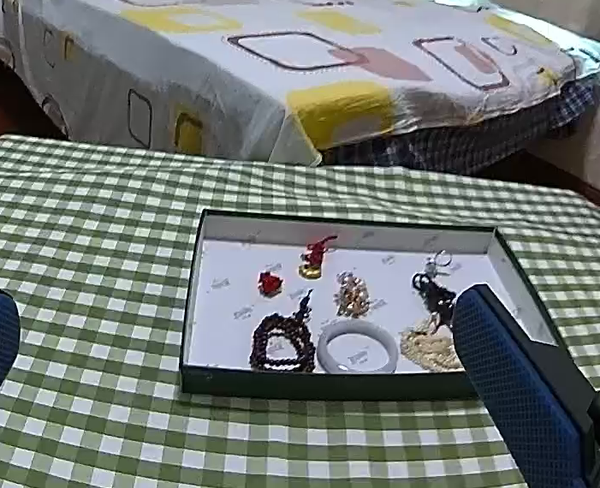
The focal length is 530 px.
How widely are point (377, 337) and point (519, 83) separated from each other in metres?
1.061

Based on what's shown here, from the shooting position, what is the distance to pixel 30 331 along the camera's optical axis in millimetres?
402

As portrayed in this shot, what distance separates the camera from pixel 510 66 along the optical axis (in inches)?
51.60

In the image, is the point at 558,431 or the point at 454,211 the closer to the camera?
the point at 558,431

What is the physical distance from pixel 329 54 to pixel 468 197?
410 mm

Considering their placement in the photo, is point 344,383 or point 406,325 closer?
point 344,383

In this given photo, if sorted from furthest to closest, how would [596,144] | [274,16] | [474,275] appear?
[596,144] > [274,16] > [474,275]

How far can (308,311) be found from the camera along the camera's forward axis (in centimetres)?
47.9

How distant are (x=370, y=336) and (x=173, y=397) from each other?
17.9 centimetres

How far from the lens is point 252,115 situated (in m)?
0.767

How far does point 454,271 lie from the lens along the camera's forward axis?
1.841 feet

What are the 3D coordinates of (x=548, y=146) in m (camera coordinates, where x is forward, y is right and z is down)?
(1.863, 0.969, -0.334)

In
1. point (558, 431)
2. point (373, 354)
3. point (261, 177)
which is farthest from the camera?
point (261, 177)

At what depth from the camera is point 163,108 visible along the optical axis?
93.3 cm

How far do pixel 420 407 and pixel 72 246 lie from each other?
362mm

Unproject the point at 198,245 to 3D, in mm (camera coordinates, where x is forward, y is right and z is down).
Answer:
(484, -94, 2)

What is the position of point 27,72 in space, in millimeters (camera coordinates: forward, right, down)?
(1501, -892, -542)

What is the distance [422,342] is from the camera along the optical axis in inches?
18.13

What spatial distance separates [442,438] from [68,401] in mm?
281

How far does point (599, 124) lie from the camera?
66.18 inches

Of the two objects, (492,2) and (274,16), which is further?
(492,2)

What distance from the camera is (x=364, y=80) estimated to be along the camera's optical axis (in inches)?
33.57

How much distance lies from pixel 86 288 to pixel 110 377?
10.8 cm
